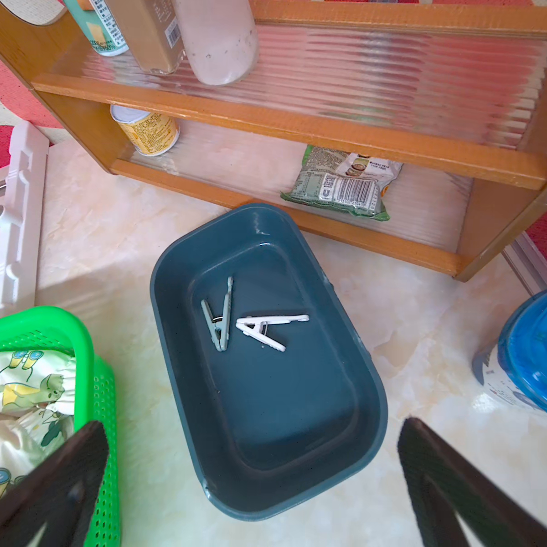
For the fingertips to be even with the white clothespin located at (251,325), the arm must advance 21.6 cm.
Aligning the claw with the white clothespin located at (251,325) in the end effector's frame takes 0.1 cm right and 12.3 cm down.
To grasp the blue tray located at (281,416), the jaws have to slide right.
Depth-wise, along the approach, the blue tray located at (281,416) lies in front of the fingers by 14.8 cm.
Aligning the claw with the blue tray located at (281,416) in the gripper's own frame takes 3.1 cm right and 17.7 cm down.
